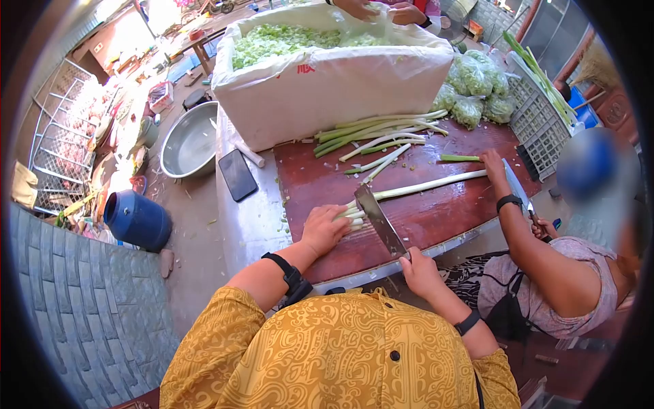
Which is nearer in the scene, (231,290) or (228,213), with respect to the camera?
(231,290)

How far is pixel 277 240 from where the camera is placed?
1.654ft

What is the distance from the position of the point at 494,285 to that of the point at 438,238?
26.3cm

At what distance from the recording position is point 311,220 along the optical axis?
18.38 inches

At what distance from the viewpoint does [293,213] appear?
517 mm

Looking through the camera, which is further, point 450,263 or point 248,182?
point 450,263

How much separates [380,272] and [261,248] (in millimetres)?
299

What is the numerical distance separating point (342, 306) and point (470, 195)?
1.722 ft

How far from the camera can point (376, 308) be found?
23.4 cm

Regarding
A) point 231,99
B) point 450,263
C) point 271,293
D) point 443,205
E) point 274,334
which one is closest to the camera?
point 274,334

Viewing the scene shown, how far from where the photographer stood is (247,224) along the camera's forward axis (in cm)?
51.0

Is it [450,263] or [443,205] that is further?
[450,263]

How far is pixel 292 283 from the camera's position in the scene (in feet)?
1.196

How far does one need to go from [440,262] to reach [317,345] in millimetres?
1325

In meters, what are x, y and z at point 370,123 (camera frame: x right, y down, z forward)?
(0.123, -0.236, 0.555)

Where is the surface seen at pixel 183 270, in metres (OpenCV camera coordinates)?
(-1.045, 0.471, 1.200)

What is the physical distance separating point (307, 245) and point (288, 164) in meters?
0.251

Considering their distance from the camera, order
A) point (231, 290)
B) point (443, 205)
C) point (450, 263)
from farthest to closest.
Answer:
point (450, 263) → point (443, 205) → point (231, 290)

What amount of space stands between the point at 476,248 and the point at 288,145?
1.363m

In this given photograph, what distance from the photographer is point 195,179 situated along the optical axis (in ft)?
4.783

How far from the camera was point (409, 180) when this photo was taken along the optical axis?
539 millimetres

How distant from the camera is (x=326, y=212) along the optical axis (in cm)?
46.4

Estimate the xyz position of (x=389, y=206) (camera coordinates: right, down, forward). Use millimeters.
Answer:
(160, 2, 519)
